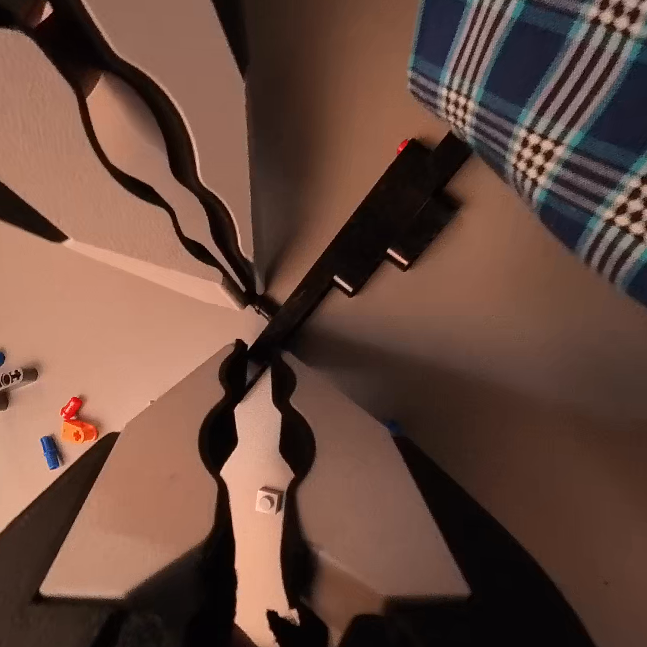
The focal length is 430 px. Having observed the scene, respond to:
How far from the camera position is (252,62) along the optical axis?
0.167 metres

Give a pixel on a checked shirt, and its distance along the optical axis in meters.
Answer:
(611, 67), 0.078 meters

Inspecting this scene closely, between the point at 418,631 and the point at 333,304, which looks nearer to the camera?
the point at 418,631

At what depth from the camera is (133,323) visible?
17.2cm

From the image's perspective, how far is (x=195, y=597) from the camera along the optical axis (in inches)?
2.42

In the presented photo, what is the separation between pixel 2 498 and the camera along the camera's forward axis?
18.3 cm

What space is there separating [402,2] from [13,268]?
186 mm

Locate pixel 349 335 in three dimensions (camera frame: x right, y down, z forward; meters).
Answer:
(0.008, 0.005, 0.150)

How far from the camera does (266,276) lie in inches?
6.26

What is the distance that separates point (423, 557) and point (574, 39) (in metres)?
0.084

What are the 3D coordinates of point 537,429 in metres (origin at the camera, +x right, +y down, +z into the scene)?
(0.062, 0.033, 0.134)

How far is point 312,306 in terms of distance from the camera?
0.150 meters

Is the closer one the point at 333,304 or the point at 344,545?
the point at 344,545

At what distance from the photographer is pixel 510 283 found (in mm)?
140

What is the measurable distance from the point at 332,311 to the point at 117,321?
9.2 cm

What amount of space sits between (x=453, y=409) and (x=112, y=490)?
0.105 meters

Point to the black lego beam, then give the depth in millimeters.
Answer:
[373, 238], 145 millimeters

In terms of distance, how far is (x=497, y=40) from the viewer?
3.52 inches
